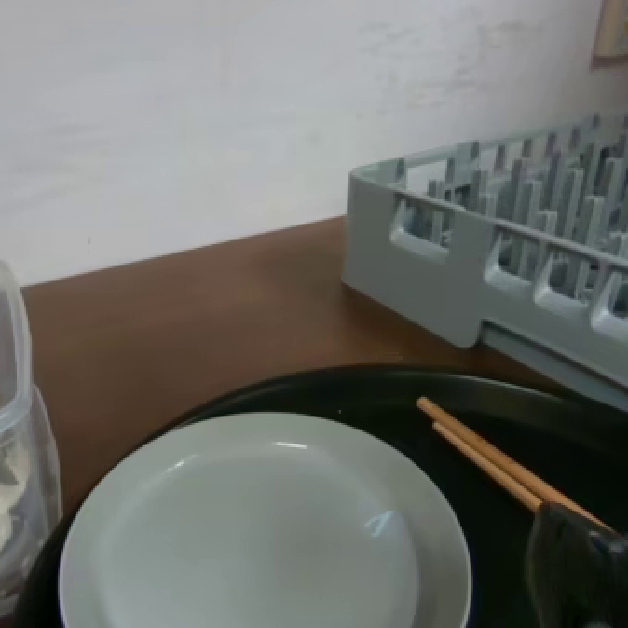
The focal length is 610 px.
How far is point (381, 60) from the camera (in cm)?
66.6
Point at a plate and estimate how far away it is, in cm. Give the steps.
Pixel: (267, 546)
Opposite edges: (68, 536), (463, 536)
Apparent size = 463 - 68 = 395 px
Real size ~ 18.7 cm
Distance = focal length * real size / apparent size = 610 * 18.7 / 395 = 28.9 cm
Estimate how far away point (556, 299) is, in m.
0.386
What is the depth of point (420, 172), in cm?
59.1
